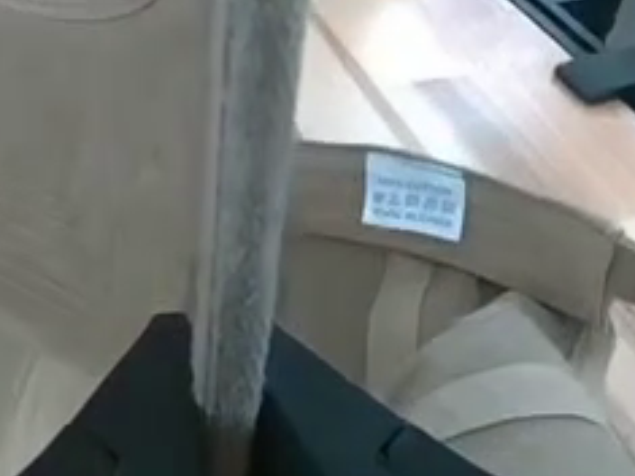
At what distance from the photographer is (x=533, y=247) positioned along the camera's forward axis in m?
0.258

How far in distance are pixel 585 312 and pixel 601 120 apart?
160mm

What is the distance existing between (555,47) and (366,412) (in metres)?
0.382

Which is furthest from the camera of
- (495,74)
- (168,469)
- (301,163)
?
(495,74)

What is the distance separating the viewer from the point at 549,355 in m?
0.236

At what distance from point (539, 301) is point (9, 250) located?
0.543ft

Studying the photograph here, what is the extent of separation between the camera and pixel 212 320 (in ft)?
0.264

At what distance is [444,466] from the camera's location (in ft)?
0.235

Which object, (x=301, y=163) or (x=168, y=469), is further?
(x=301, y=163)

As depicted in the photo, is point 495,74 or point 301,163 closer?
point 301,163

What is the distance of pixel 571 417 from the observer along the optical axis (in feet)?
0.716

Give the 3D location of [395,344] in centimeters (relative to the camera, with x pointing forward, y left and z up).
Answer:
(27.1, -2.1, -3.1)

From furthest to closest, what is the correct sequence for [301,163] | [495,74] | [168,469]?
[495,74] → [301,163] → [168,469]

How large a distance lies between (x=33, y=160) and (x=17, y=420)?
0.128m

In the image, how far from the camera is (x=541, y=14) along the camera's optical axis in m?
0.458

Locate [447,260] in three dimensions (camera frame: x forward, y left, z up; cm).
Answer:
(27.1, -3.6, -0.6)

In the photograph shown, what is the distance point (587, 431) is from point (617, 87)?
22.3cm

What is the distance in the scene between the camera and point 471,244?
0.267 meters

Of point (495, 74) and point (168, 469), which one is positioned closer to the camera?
point (168, 469)

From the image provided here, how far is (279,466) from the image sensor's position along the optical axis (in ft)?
0.261

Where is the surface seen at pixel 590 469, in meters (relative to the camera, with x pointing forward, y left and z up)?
(0.209, -0.058, -0.050)

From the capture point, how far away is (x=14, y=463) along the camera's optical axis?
228 millimetres

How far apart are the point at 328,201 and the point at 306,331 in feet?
0.136
